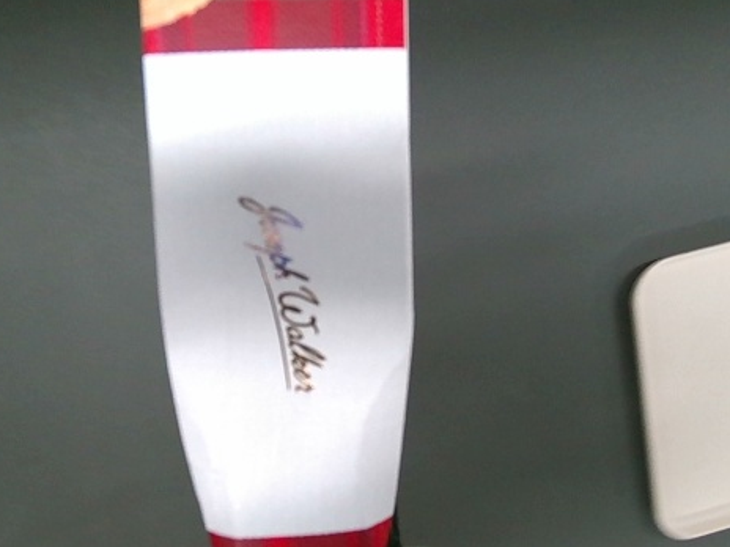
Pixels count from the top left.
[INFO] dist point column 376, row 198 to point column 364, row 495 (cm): 5.2
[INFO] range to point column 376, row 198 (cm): 10.0
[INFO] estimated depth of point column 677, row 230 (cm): 50.1
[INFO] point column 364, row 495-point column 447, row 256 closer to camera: point column 364, row 495
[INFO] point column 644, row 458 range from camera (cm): 52.9
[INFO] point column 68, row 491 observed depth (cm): 46.4
